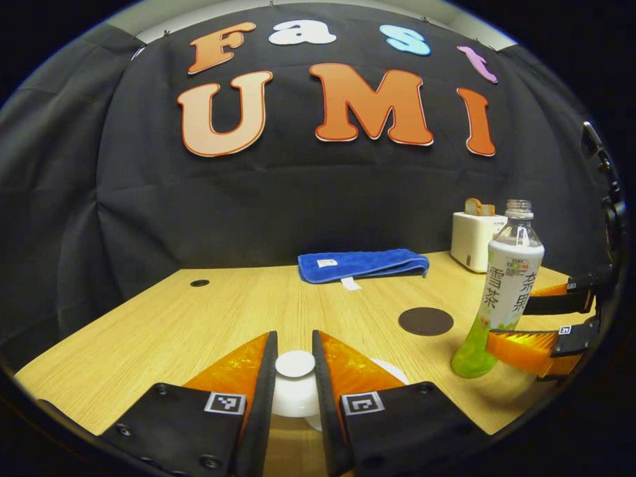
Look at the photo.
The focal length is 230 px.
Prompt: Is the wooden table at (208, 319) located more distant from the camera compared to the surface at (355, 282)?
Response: No

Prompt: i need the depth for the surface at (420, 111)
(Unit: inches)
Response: 21.2 in

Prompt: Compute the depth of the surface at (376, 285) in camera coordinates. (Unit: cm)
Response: 52.0 cm

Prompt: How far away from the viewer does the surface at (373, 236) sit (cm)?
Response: 67.3 cm

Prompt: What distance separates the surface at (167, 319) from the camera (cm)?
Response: 33.8 cm

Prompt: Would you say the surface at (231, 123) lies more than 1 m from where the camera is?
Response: No

